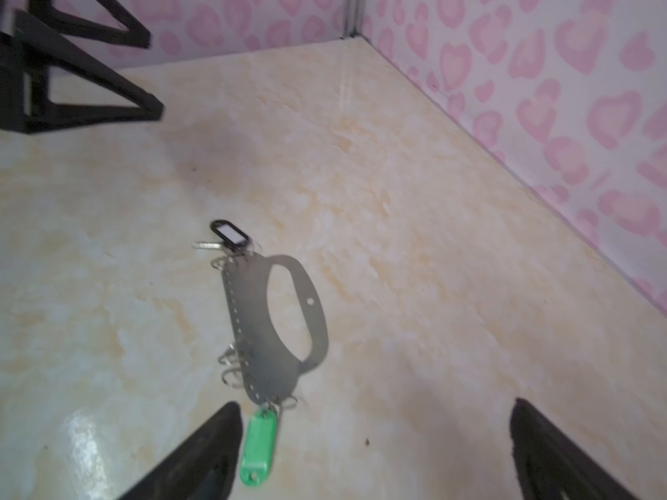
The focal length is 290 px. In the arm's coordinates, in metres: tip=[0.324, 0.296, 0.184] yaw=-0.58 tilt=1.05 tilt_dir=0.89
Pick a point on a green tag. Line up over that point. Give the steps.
Green tag: at (259, 449)
Going straight down, the gripper lands at: (335, 439)
Gap right in the image ≈ -0.060 m
Gap up in the image ≈ -0.006 m
Image right, in the arm's axes = (cos(yaw), sin(yaw)) = (cos(-0.58), sin(-0.58)) = (0.836, -0.548)
Image up, in the arm's axes = (-sin(yaw), cos(yaw)) = (0.548, 0.836)
Move = gap right × image right + gap up × image up = -0.060 × (0.836, -0.548) + (-0.006) × (0.548, 0.836) = (-0.053, 0.028) m
New position = tip + move = (0.324, 0.296) + (-0.053, 0.028) = (0.271, 0.324) m
Distance to move = √((-0.053)² + 0.028²) = 0.060 m
Lined up before moving (within 0.02 m)? 0.060 ≥ 0.02, so no
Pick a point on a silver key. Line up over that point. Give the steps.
Silver key: at (206, 246)
Going straight down, the gripper lands at: (335, 439)
Gap right in the image ≈ -0.149 m
Gap up in the image ≈ 0.167 m
Image right, in the arm's axes = (cos(yaw), sin(yaw)) = (cos(-0.58), sin(-0.58)) = (0.836, -0.548)
Image up, in the arm's axes = (-sin(yaw), cos(yaw)) = (0.548, 0.836)
Move = gap right × image right + gap up × image up = -0.149 × (0.836, -0.548) + 0.167 × (0.548, 0.836) = (-0.033, 0.221) m
New position = tip + move = (0.324, 0.296) + (-0.033, 0.221) = (0.291, 0.517) m
Distance to move = √((-0.033)² + 0.221²) = 0.223 m
Lined up before moving (within 0.02 m)? 0.223 ≥ 0.02, so no
